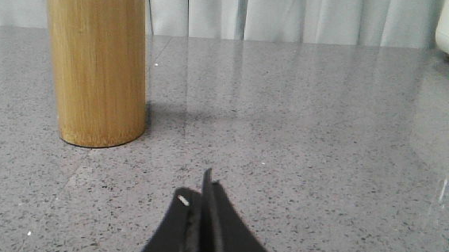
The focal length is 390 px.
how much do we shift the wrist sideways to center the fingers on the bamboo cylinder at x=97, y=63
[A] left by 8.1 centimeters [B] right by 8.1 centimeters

[A] left by 8.1 centimeters

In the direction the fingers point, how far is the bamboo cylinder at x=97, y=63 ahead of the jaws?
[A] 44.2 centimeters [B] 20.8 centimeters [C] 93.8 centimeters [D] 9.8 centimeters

[B] 20.8 centimeters

